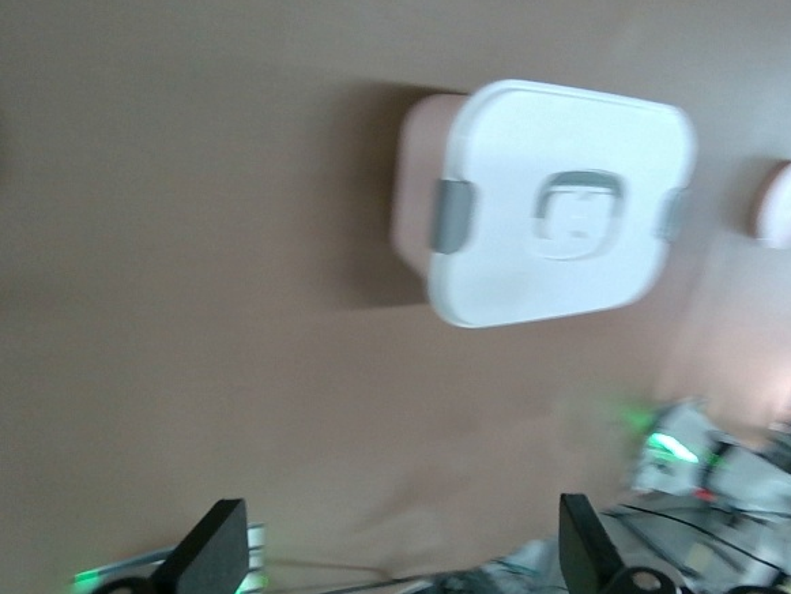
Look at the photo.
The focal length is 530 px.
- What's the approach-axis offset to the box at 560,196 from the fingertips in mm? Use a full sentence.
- Measured along the approach axis, the fingertips are short of the box at 560,196 by 379 millimeters.
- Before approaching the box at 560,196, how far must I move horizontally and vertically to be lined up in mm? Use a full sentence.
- Along its own axes, the gripper should go toward the box at 560,196 by 130 millimeters to the right and 139 millimeters up.
